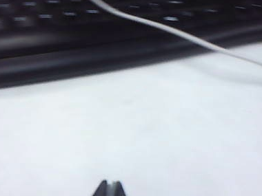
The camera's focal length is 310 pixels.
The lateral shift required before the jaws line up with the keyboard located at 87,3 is 1.5 inches left.
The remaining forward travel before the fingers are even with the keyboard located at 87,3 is 7.6 inches.
